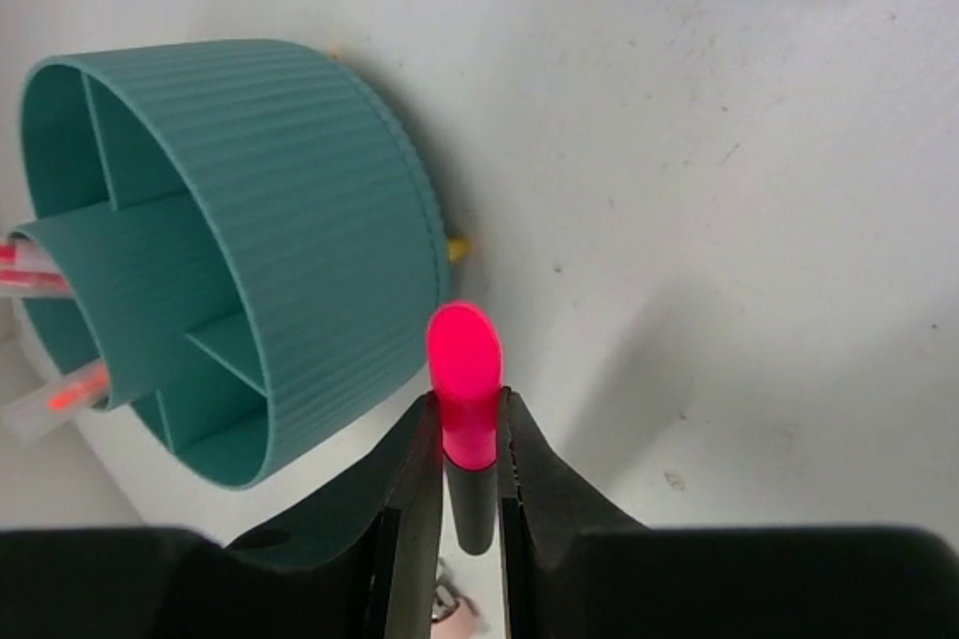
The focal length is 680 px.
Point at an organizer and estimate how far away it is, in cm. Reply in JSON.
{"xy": [240, 222], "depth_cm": 17.1}
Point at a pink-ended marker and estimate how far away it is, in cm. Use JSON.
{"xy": [464, 344], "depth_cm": 14.6}
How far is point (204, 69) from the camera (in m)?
0.191
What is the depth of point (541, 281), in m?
0.234
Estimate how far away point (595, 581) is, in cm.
3.2
